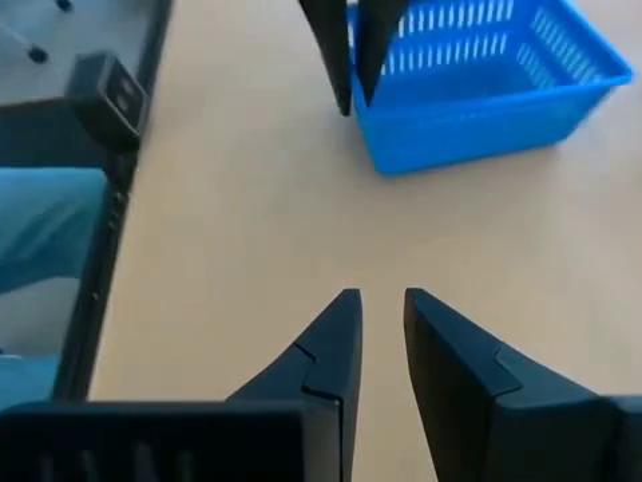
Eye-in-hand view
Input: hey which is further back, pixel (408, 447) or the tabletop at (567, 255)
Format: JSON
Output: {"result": "tabletop at (567, 255)"}
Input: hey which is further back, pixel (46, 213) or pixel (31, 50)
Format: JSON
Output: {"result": "pixel (31, 50)"}
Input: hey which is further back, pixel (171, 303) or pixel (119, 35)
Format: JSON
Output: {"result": "pixel (119, 35)"}
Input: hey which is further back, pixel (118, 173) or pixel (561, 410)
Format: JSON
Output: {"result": "pixel (118, 173)"}
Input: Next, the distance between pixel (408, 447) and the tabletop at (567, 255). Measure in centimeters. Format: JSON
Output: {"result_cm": 13.5}
